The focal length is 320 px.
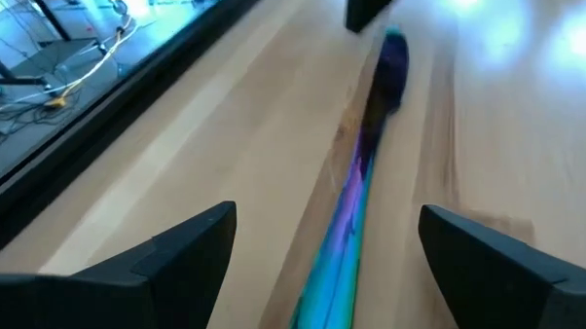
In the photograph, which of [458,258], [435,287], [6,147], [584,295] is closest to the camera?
[584,295]

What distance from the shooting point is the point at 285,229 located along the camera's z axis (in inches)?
5.34

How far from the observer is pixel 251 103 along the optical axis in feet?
0.683

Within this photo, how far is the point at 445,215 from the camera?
92mm

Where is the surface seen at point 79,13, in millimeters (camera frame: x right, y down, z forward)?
(-1648, -1169, 2446)

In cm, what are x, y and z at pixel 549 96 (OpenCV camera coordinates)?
(13.4, -3.5, 15.9)

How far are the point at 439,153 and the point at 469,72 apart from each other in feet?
0.245

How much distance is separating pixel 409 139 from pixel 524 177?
5.2 centimetres

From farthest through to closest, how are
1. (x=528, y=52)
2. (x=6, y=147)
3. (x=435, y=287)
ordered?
(x=6, y=147) → (x=528, y=52) → (x=435, y=287)

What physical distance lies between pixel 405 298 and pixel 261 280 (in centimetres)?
5.3

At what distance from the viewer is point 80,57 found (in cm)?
207.2

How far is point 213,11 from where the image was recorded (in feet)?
0.990

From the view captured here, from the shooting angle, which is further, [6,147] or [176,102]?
[6,147]

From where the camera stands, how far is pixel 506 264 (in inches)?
2.59

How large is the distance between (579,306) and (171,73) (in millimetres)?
264

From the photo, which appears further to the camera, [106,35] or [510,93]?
[106,35]

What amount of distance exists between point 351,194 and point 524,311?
8.4 centimetres

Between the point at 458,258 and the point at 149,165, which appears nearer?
the point at 458,258

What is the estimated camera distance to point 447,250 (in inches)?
3.46

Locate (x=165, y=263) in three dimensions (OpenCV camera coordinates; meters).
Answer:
(-0.026, 0.020, 0.064)

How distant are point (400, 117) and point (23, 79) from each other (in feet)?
7.996

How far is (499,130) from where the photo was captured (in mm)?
151

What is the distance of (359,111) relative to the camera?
18.2 cm
